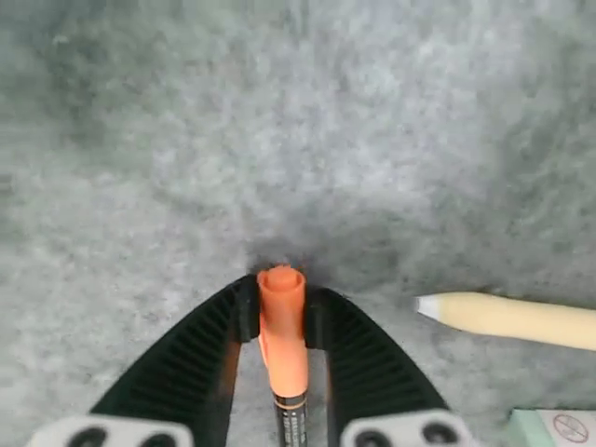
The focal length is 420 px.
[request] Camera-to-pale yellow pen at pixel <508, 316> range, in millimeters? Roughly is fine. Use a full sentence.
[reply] In camera coordinates, the pale yellow pen at pixel <508, 316> has a depth of 114 millimeters.
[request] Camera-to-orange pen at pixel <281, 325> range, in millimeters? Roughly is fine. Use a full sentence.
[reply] In camera coordinates, the orange pen at pixel <281, 325> has a depth of 112 millimeters.
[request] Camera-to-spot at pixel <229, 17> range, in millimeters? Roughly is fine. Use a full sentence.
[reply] In camera coordinates, the spot at pixel <229, 17> has a depth of 90 millimeters.
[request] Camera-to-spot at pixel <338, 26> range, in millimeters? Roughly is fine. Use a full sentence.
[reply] In camera coordinates, the spot at pixel <338, 26> has a depth of 90 millimeters.
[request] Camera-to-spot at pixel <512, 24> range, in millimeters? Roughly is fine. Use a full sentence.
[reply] In camera coordinates, the spot at pixel <512, 24> has a depth of 89 millimeters.
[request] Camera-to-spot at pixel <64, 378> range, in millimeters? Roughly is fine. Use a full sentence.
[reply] In camera coordinates, the spot at pixel <64, 378> has a depth of 142 millimeters.
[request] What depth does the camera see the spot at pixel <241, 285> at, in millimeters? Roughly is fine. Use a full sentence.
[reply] Relative to the camera, the spot at pixel <241, 285> sits at a depth of 111 millimeters.
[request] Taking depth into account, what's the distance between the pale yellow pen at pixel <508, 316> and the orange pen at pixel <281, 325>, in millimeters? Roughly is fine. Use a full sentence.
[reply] The segment joining the pale yellow pen at pixel <508, 316> and the orange pen at pixel <281, 325> has a length of 62 millimeters.
